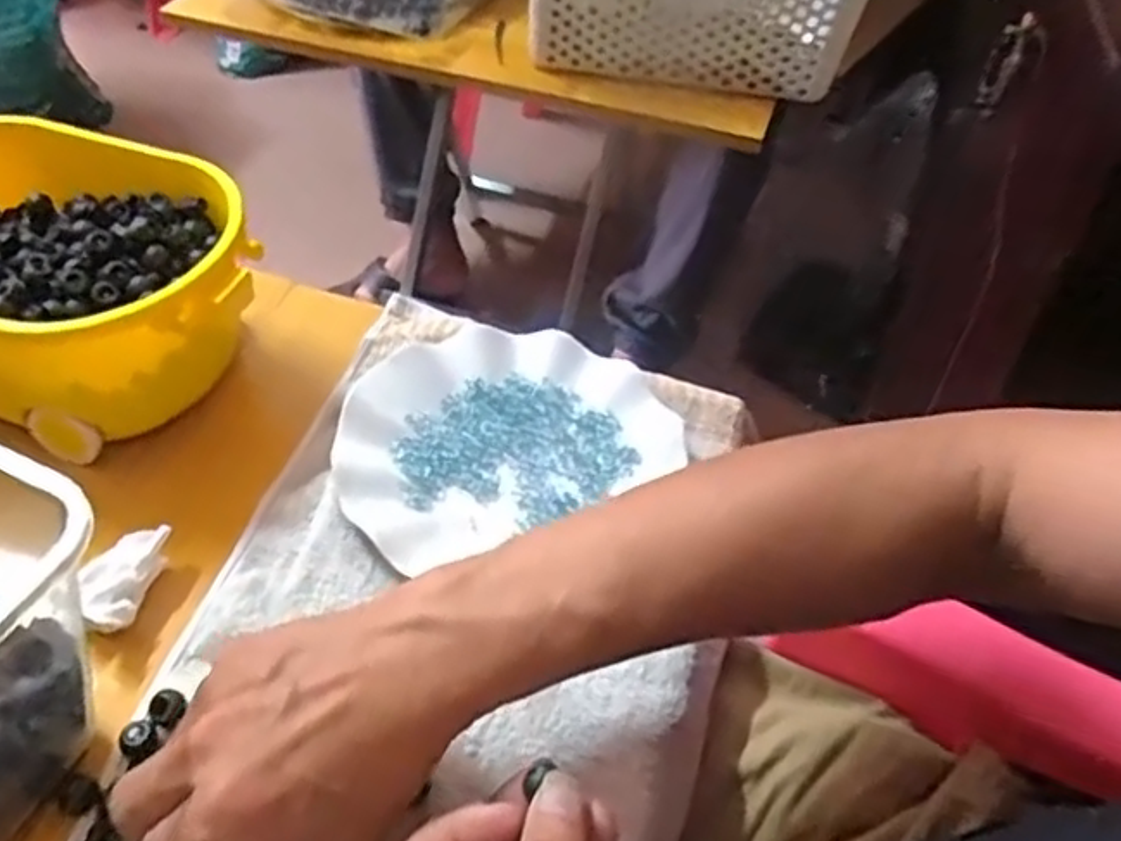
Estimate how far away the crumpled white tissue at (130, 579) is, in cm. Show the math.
Opposite edges: (164, 524), (103, 634)
Real size ~ 5.9 cm
Size in pixels = sqrt((164 - 103)**2 + (634 - 524)**2) = 126 px
Focal length ~ 970 px
Distance from the camera = focal length * real size / size in pixels = 970 * 5.9 / 126 = 45.4 cm
